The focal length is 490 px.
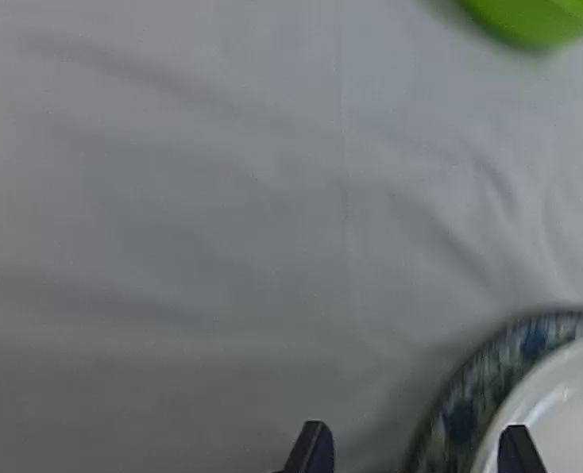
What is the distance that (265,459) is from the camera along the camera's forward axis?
0.420ft

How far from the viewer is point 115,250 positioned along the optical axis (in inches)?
5.73

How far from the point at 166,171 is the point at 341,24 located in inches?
4.47

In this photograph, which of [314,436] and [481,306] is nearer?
[314,436]

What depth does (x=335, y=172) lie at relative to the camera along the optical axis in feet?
0.582

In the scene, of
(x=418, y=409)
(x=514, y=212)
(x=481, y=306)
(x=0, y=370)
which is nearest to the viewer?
(x=0, y=370)

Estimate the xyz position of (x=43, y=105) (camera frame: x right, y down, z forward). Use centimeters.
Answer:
(-9.4, -5.0, 16.2)

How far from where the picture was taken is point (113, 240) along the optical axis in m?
0.147

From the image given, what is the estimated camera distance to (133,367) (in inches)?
5.18

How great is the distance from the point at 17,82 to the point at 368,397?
173mm

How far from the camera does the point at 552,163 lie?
214 millimetres

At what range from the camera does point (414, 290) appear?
16.3 centimetres

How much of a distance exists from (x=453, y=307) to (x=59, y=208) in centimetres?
13.8

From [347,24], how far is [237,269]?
0.442ft

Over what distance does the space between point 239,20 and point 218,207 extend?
95mm

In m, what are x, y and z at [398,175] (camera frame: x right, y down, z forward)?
(0.040, -0.024, 0.184)

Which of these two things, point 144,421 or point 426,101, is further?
point 426,101

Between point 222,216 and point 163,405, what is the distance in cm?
6.2

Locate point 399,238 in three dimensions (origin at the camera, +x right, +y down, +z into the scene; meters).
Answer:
(0.038, 0.001, 0.171)

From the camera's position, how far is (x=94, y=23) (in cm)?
18.4

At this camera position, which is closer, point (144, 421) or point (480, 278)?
point (144, 421)

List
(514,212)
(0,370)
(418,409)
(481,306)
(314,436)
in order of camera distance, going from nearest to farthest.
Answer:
(314,436) → (0,370) → (418,409) → (481,306) → (514,212)

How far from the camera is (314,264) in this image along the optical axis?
15.9 cm
